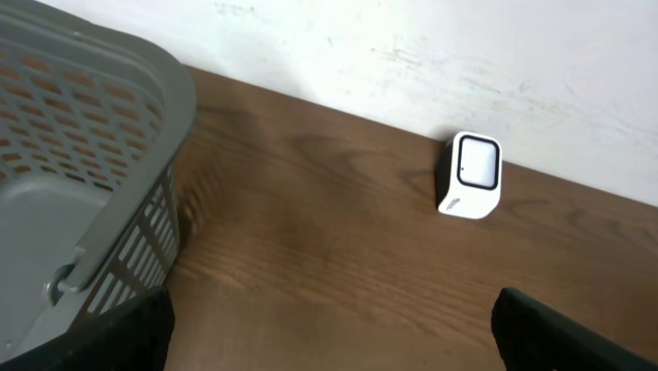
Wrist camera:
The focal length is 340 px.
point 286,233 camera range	50 centimetres
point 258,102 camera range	61 centimetres
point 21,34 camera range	27 centimetres
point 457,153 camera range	54 centimetres
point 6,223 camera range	42 centimetres
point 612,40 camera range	43 centimetres
